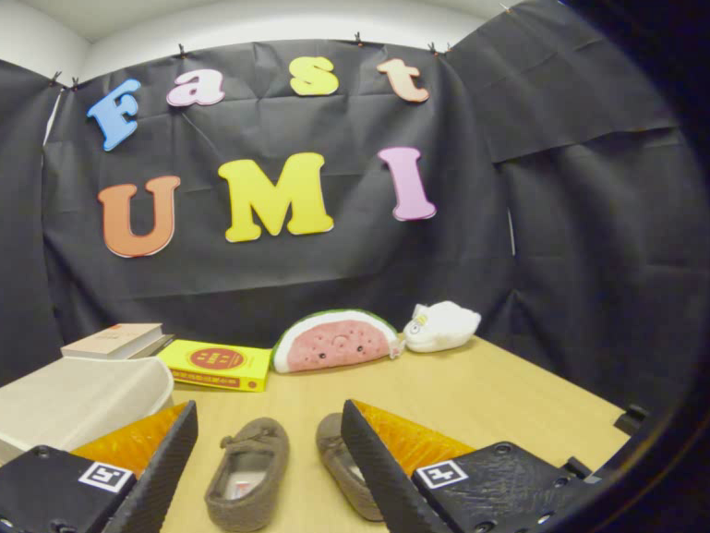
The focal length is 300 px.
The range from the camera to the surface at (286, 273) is 37.2 inches.
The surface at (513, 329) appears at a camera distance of 41.9 inches.
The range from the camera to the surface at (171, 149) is 33.8 inches.
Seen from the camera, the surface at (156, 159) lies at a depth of 33.4 inches.
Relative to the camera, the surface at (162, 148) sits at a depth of 33.5 inches.
